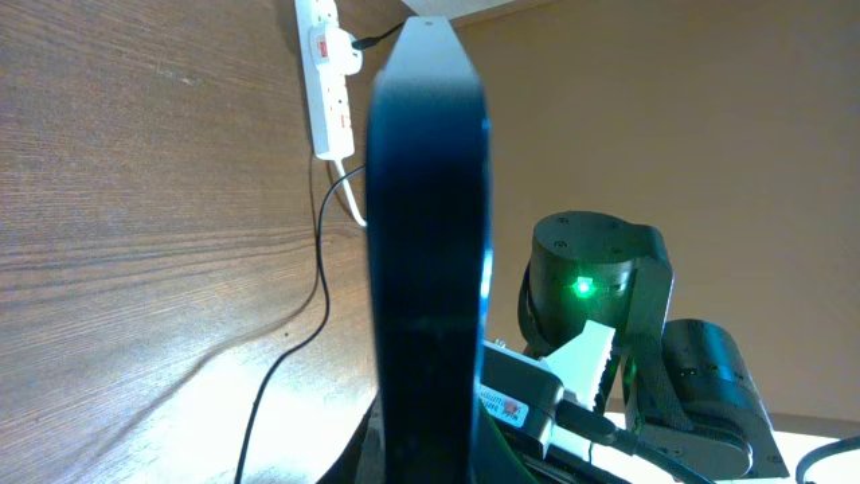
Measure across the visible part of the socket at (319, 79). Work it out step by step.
Actual size ≈ 5.1 cm
Edges: (305, 81), (344, 76)
Size in pixels = √((344 − 305)² + (81 − 76)²) = 39 px
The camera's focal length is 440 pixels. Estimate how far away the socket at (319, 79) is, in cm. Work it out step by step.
Depth = focal length × actual size ÷ size in pixels = 440 × 5.1 ÷ 39 = 57.5 cm
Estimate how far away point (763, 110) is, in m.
0.717
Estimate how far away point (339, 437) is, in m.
0.547
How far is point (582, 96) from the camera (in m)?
0.827
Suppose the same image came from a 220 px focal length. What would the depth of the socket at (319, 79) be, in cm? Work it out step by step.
Depth = focal length × actual size ÷ size in pixels = 220 × 5.1 ÷ 39 = 28.8 cm
